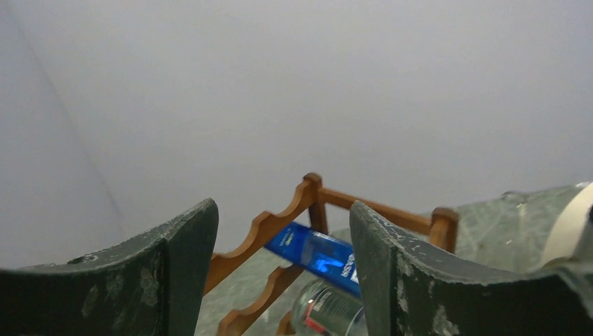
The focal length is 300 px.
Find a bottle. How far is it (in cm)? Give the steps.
Pixel: (317, 252)
Edge pixels: (311, 272), (330, 236)
Size in the image = sqrt((330 - 311)**2 + (272 - 236)**2) = 41 px
Real size ~ 5.8 cm
Depth = focal length * real size / size in the image = 300 * 5.8 / 41 = 42.4 cm
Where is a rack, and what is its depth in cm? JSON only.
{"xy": [437, 227], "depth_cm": 34.9}
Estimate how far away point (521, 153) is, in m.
0.737
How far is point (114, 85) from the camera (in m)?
0.575
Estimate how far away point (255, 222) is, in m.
0.414
